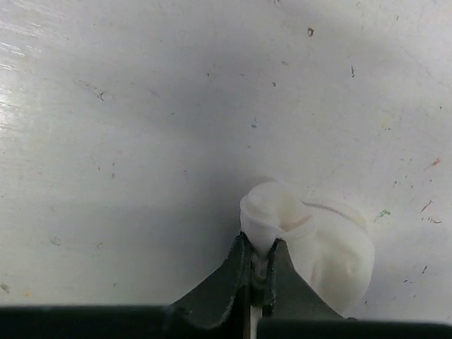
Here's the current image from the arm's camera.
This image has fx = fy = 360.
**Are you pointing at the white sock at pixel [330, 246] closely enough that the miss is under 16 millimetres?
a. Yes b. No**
b.

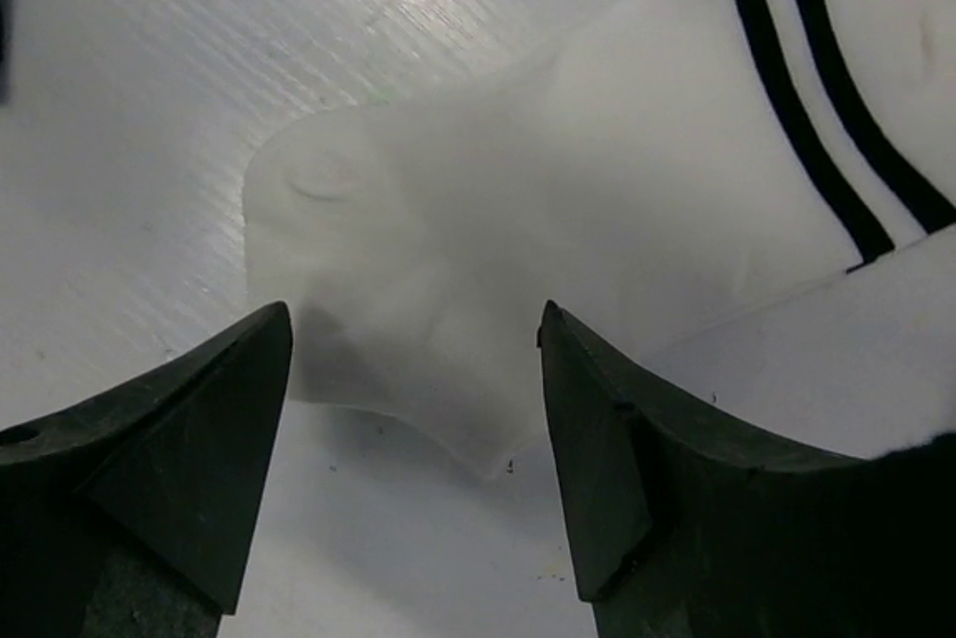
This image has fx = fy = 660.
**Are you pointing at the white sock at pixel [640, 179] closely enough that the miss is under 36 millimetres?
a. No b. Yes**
a.

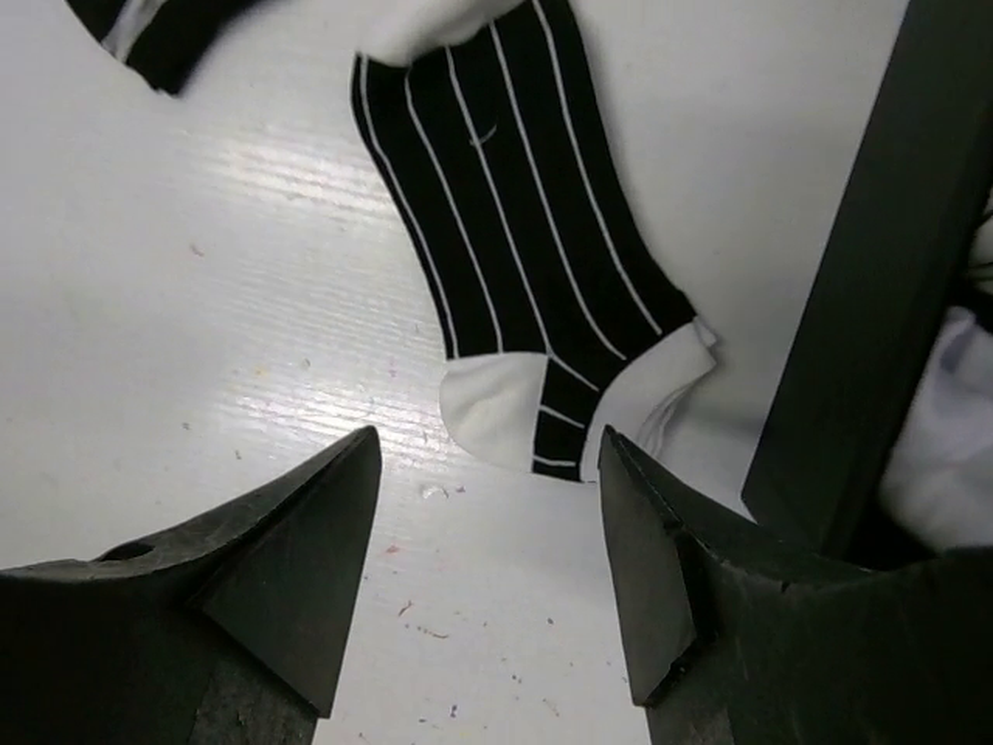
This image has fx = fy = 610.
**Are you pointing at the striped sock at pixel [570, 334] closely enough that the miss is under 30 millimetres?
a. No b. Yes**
a.

